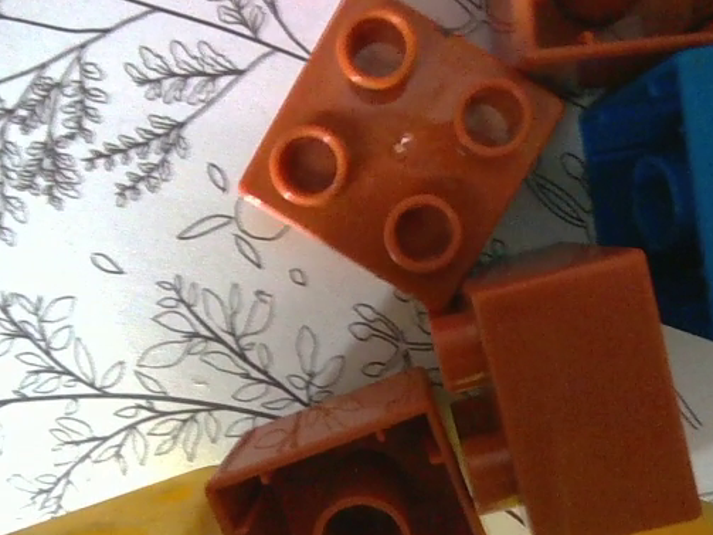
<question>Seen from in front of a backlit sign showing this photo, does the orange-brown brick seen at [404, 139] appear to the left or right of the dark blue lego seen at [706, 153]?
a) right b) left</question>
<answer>b) left</answer>
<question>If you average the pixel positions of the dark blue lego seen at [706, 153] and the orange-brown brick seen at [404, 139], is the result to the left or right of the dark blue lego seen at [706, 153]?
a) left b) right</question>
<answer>a) left</answer>
